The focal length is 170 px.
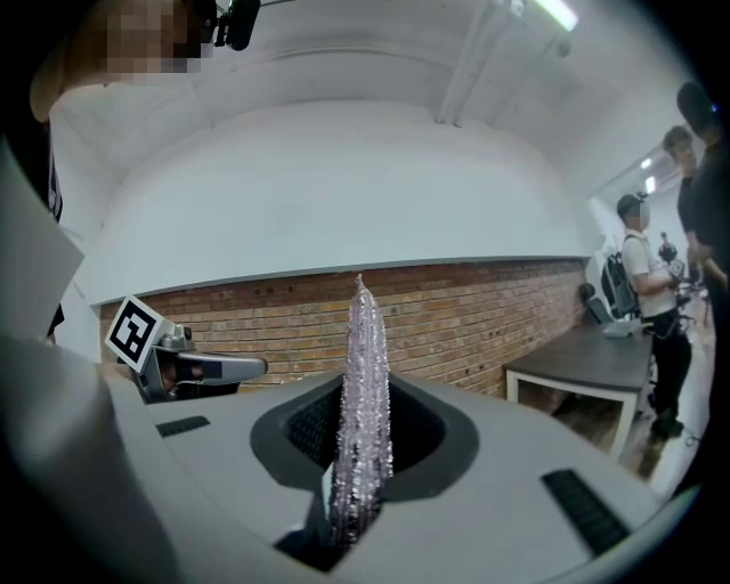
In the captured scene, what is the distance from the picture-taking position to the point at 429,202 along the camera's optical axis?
881 mm

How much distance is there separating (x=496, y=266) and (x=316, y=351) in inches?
48.73

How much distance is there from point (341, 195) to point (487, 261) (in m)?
0.996

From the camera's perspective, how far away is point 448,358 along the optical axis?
2.820 ft

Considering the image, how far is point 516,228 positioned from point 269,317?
1.623 metres

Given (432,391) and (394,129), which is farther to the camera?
(394,129)

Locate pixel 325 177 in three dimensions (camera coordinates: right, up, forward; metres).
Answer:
(-0.226, 0.615, 0.848)

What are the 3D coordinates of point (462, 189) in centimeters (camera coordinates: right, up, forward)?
(61.1, 63.0, 93.4)

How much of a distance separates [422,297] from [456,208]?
0.565 m

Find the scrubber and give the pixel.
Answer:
(363,400)

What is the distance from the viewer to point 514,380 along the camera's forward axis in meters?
0.787

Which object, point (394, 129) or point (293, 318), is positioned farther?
point (394, 129)

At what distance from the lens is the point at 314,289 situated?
2.868 ft

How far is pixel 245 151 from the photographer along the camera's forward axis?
0.837 m

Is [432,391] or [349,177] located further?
[349,177]

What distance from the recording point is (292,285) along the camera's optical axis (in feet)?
2.844

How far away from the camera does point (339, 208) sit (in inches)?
32.21

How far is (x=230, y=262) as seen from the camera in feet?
2.350
